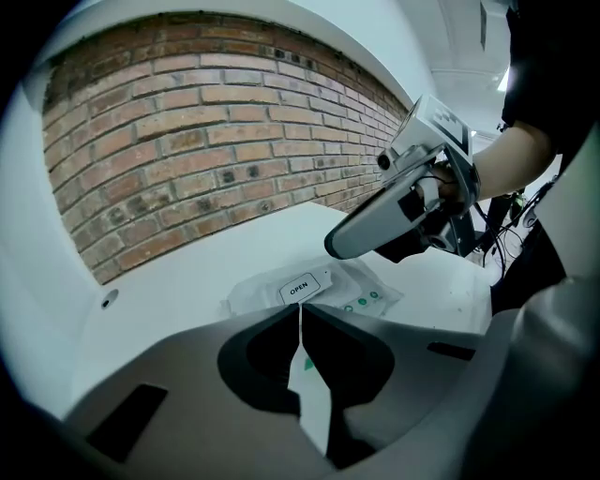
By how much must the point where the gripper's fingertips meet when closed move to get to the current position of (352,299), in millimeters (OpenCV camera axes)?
(45, 10, 26)

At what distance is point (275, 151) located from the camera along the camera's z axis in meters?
0.416

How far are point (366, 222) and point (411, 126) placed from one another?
0.322 feet

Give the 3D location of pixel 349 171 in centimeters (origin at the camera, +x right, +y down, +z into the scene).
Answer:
(25.7, -35.9, 68.9)

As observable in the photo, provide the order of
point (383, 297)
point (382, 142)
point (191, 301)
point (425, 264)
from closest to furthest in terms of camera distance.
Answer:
1. point (383, 297)
2. point (191, 301)
3. point (425, 264)
4. point (382, 142)

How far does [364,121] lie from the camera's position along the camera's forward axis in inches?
24.56

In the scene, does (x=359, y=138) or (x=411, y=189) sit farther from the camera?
(x=359, y=138)

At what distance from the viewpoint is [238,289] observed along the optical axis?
161 millimetres

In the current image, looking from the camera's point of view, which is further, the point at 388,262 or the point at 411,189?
the point at 388,262

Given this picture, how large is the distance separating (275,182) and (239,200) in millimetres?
136

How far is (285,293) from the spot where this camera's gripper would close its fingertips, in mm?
40

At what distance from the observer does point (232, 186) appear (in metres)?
0.377

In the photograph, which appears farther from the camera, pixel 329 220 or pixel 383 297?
pixel 329 220

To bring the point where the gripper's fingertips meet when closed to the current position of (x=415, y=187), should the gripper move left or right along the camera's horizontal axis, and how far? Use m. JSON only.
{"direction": "right", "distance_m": 0.080}

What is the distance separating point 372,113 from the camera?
645mm

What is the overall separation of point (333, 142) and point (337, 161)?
0.095 m

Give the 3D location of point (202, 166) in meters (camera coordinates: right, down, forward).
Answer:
(-0.257, -0.190, 0.306)

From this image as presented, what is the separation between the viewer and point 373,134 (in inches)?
28.32

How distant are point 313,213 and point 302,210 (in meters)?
0.050

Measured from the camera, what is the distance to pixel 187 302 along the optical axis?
19.1cm

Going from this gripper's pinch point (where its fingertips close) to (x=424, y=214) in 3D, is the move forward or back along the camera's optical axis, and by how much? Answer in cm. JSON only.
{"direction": "back", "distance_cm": 2.0}

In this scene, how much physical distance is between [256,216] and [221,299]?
1.040ft

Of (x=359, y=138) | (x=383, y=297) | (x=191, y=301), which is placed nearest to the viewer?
(x=383, y=297)

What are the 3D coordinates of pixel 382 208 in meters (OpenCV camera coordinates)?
(0.061, -0.023, 0.098)

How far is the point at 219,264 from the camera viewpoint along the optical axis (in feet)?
0.899

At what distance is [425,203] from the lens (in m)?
0.091

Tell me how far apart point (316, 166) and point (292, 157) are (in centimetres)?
12.5
